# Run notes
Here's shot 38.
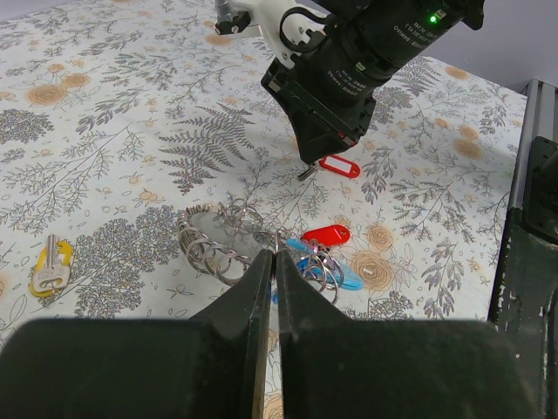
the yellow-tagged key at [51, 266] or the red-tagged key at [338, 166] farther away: red-tagged key
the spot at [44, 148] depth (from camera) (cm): 34.0
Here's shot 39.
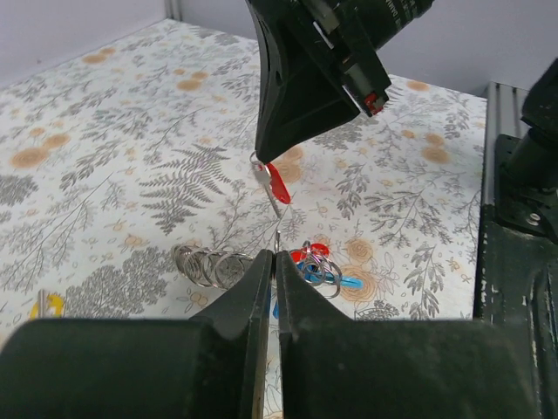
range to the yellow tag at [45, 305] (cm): 28.0
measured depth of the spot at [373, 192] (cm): 40.9
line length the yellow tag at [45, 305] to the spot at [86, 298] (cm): 3.1
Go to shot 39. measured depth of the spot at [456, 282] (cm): 32.8
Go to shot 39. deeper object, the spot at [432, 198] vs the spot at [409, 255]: spot at [432, 198]
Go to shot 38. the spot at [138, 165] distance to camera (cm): 34.5
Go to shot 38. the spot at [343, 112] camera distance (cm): 28.4
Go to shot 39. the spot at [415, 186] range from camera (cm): 42.4
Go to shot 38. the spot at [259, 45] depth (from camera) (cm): 54.0
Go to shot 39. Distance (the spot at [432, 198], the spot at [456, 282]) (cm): 11.9
